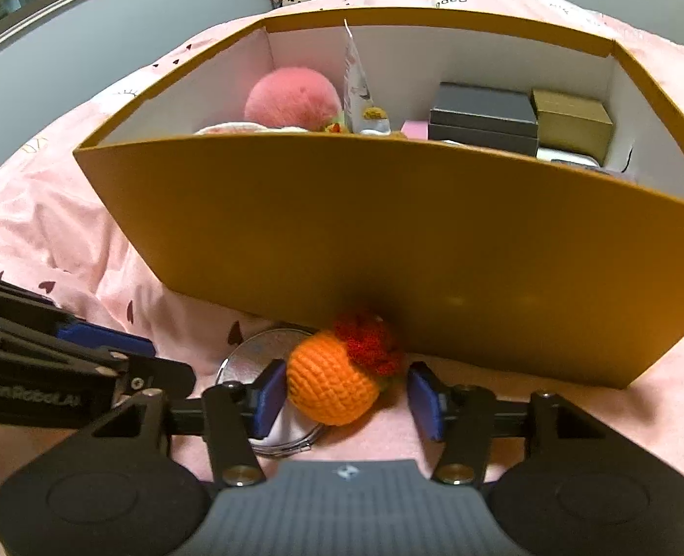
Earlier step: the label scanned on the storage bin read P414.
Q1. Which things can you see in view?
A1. I see a knitted orange and red item, a round silver object, an open box, a fluffy pink ball, smaller dark and olive boxes, pink fabric and gripper parts.

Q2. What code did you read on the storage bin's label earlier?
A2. The label on the storage bin read P414.

Q3. Tell me the distance from the camera to the spot at (440, 102). Measure in centimetres.
A3. 22.2 cm.

Q4. Give the depth of the spot at (256, 309) relative to the camera. Measure in centimetres.
A4. 20.1 cm.

Q5. Distance, the spot at (313, 236) to the orange ball near (332, 384)? Measure in centimetres.
A5. 5.4 cm.

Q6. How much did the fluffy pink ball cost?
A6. I can't tell its price.

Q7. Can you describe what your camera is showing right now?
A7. My gripper is positioned around a knitted orange and red item lying by a round silver object, in front of an open golden-brown box of assorted things on pink fabric.

